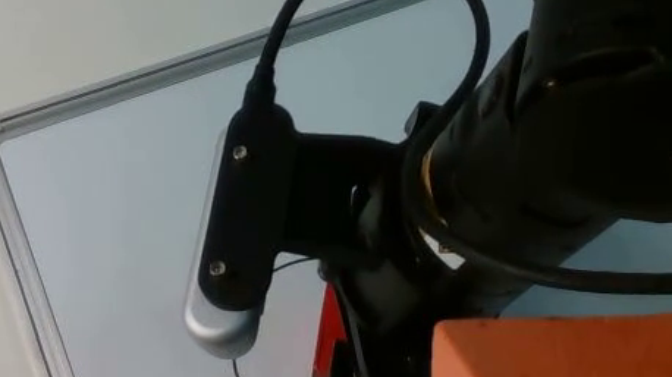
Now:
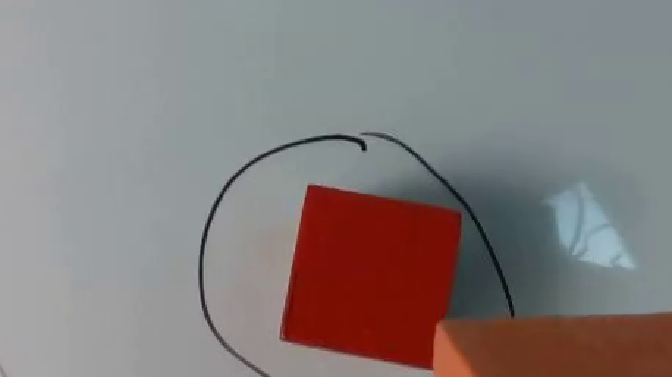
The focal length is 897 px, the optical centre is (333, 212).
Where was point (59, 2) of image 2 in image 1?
[155, 152]
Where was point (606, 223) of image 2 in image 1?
hidden
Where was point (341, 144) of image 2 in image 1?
hidden
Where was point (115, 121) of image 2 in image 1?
[183, 232]
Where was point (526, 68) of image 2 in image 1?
hidden
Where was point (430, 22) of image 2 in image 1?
hidden
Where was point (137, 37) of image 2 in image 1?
[206, 180]
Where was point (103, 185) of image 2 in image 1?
[169, 274]
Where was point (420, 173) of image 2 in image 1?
hidden
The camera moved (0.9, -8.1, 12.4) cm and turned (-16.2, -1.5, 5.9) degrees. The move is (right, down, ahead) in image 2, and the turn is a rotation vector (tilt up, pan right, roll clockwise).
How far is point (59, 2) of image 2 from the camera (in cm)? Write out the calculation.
In image 1: (155, 152)
Lens distortion: small
Corrected for the turn = (155, 152) rotated by (16.2, 1.5, -5.9) degrees = (151, -94)
Parallax in y = -94 − 2 = -96 px
Pixels from centre = -94 − 212 = -306 px
Depth = (focal length × move down − pixels from centre × move ahead) / parallax = (897 × (-8.1) − (-306) × 12.4) / (-96) = (-7265.7 − (-3794.4)) / (-96) = -3471.3 / (-96) = 36.2 cm
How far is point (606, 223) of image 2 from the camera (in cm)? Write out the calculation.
In image 1: hidden, so can't triangulate
Depth ≈ 33.0 cm
